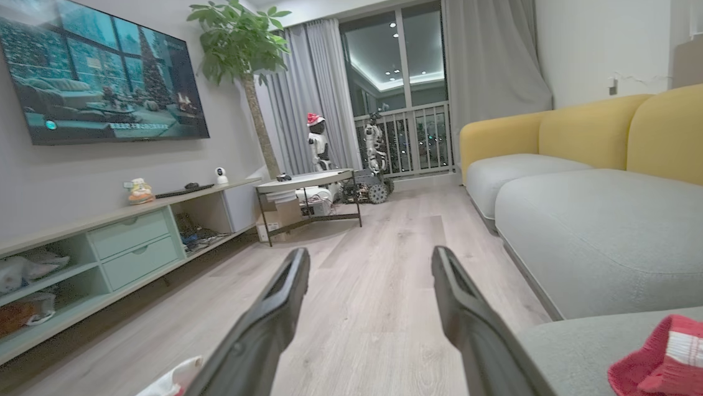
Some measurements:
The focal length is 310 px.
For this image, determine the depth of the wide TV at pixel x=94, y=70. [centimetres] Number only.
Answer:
172.3
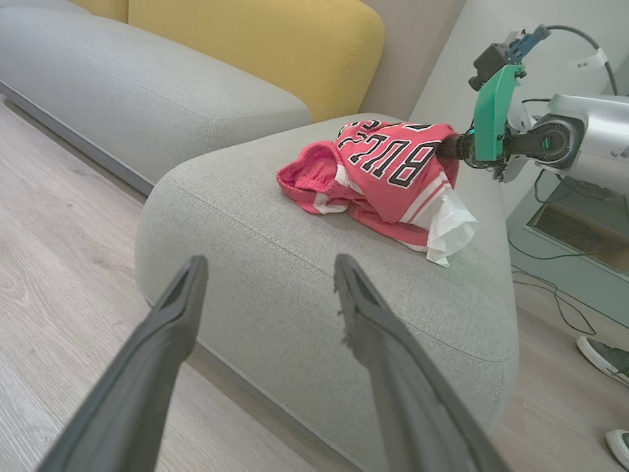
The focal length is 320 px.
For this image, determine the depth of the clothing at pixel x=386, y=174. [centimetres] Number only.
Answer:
37.4
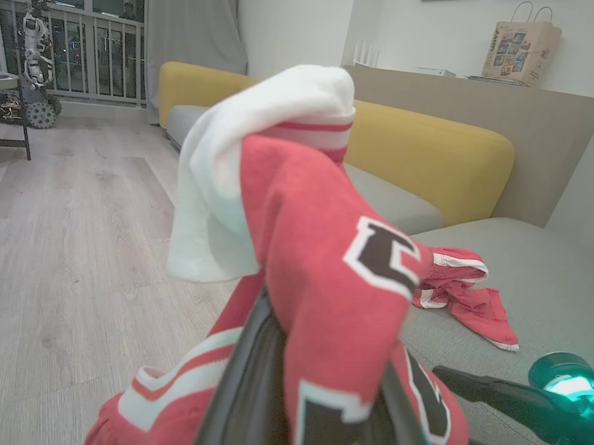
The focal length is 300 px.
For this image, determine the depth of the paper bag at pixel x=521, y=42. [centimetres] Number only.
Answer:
130.4
